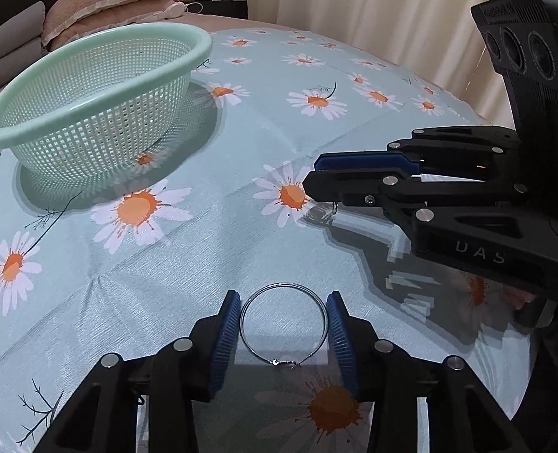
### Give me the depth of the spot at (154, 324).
Around 10.2 cm

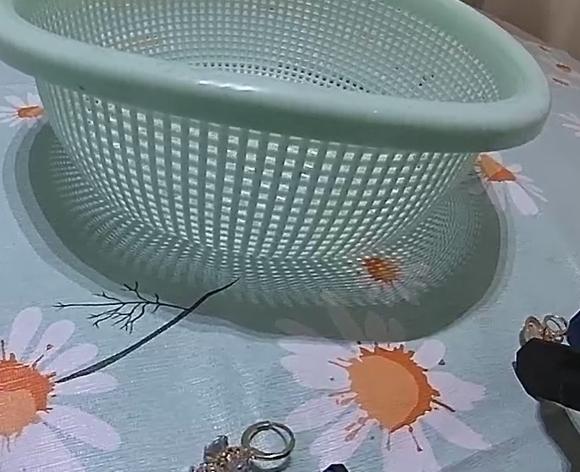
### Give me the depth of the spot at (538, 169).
Around 28.0 cm

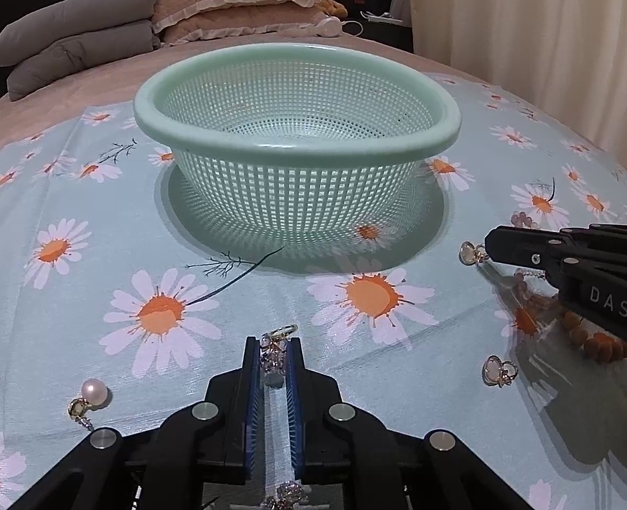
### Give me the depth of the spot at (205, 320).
Around 14.5 cm

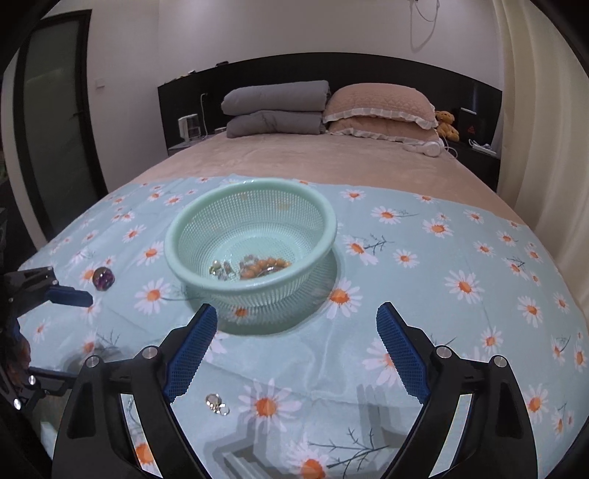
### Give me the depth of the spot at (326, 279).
Around 28.3 cm

